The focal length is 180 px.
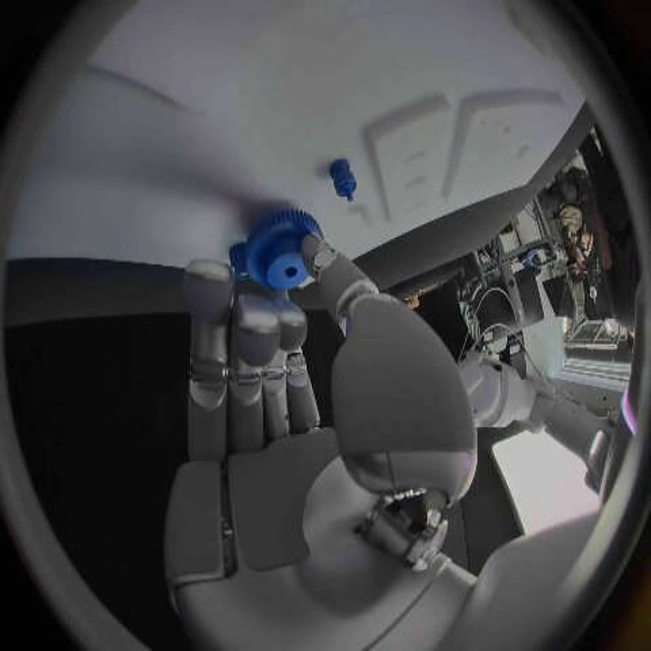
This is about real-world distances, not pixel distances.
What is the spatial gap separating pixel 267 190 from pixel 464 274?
4.905 feet

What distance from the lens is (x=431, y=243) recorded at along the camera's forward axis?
301mm

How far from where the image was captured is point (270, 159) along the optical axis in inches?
3.18

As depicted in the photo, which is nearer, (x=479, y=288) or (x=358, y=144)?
(x=358, y=144)

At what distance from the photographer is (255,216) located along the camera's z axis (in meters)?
0.118

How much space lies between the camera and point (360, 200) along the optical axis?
0.137 m

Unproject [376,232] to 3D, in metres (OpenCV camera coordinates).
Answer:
(0.067, -0.089, 0.201)

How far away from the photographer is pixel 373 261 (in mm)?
308

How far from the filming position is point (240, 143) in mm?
66

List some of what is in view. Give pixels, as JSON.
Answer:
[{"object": "blue gear", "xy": [281, 257]}]

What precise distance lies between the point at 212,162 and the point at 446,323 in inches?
110.46

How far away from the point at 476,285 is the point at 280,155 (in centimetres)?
128.7

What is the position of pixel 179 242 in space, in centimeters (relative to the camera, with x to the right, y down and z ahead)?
(-10.2, -4.9, 10.5)

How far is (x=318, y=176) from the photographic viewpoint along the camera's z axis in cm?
10.3

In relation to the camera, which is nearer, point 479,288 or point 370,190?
point 370,190

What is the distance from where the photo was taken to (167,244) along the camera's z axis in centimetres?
10.0

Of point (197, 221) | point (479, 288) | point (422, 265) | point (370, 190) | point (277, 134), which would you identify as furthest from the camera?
point (479, 288)

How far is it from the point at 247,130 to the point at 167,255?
0.102m
